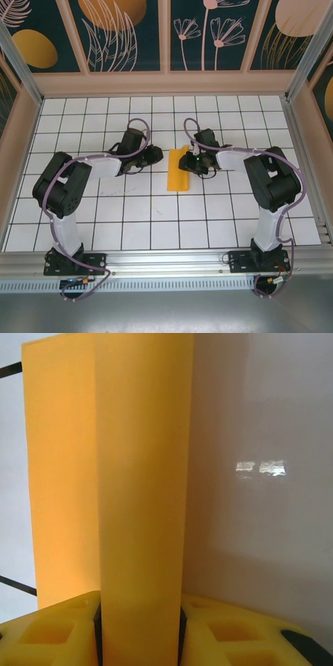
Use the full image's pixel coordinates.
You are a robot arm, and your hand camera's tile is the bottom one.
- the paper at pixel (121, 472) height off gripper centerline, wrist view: Up: 2.0 in.
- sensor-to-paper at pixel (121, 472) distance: 2.5 in.
